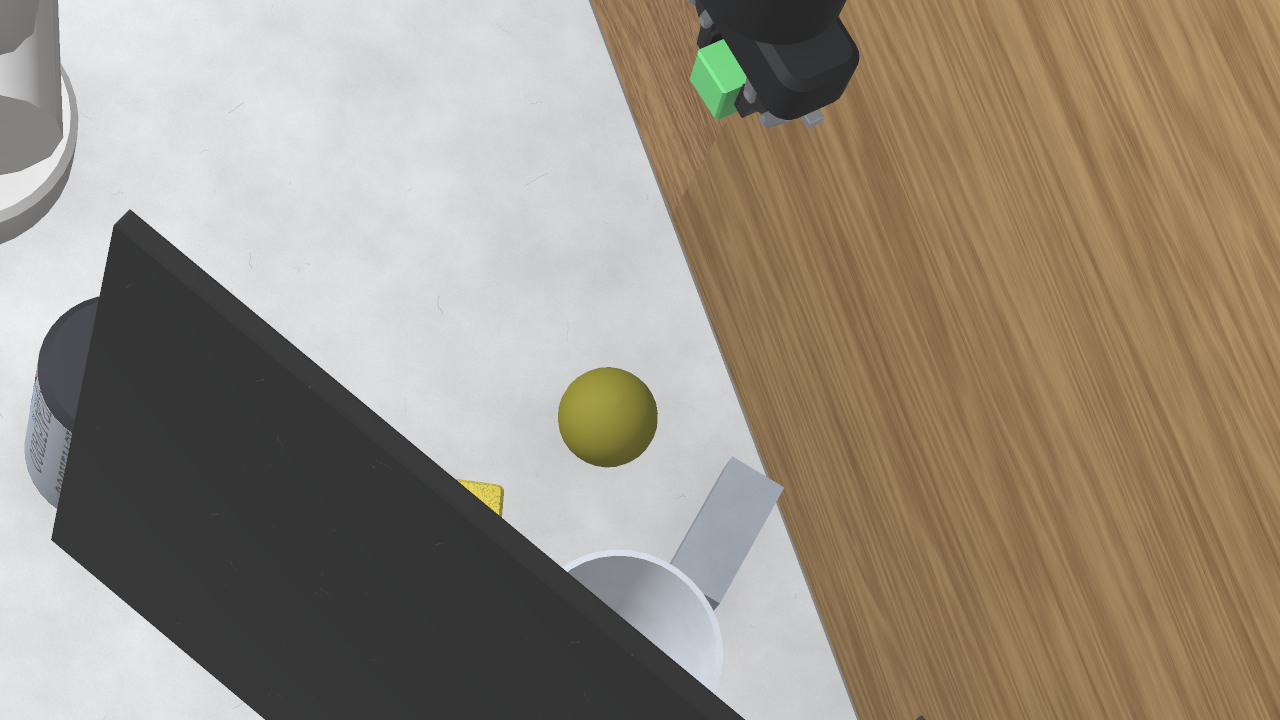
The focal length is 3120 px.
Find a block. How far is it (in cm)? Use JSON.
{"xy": [726, 529], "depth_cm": 152.6}
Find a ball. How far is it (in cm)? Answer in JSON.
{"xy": [607, 417], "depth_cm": 150.0}
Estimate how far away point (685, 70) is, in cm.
266.5
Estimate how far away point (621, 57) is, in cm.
265.5
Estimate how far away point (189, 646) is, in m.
1.29
